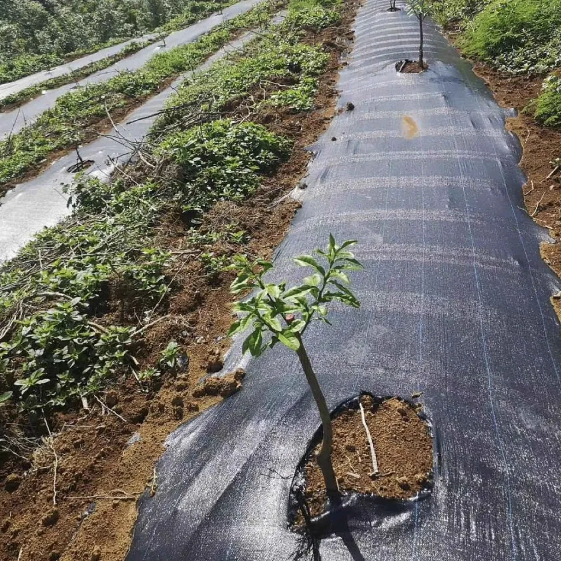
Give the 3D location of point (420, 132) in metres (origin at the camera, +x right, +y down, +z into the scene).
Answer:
(1.65, -1.75, 4.68)

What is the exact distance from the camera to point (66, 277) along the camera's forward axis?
3600 mm

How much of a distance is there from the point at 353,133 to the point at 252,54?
19.1ft

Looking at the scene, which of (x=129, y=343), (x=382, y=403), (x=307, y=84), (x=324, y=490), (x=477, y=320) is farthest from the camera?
(x=307, y=84)

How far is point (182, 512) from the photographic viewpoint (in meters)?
1.95

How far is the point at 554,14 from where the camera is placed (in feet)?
22.6

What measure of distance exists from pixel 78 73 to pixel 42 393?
11.9 meters

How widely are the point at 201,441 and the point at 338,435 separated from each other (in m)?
0.80

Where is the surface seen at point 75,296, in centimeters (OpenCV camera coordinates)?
(-179, 14, 347)

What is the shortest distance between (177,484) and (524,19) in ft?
29.4

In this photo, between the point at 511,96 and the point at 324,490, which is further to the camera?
the point at 511,96

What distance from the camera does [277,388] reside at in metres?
2.37

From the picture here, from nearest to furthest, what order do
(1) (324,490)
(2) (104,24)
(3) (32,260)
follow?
1. (1) (324,490)
2. (3) (32,260)
3. (2) (104,24)

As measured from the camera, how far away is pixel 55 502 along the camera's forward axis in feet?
7.36

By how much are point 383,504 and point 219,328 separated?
1787 millimetres

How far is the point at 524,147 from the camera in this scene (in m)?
4.47

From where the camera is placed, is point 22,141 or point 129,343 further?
point 22,141

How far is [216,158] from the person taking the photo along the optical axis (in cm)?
504

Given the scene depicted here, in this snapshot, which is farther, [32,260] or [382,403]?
[32,260]

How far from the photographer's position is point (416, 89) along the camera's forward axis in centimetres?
561

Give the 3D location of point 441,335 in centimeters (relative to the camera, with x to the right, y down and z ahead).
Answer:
(100, 34, 246)

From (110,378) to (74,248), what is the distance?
1790 millimetres

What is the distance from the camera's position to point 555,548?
1569 millimetres
